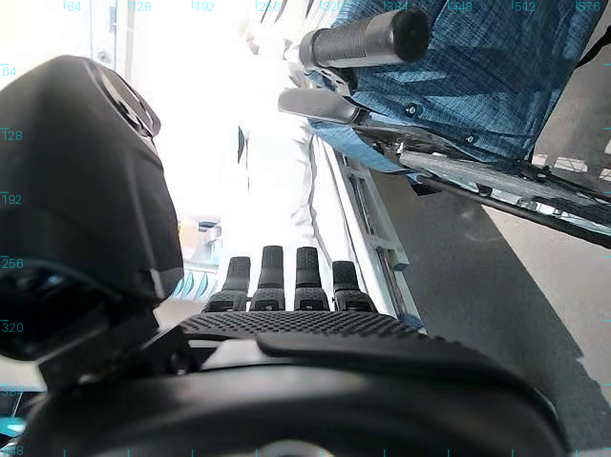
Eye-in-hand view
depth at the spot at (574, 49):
402 millimetres.
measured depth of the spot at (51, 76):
70 millimetres.
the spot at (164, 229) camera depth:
71 millimetres.
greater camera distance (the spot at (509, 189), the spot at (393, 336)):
The spot at (509, 189).
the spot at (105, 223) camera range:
60 millimetres.
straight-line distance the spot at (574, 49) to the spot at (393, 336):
581 millimetres.
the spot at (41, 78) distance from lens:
69 millimetres.
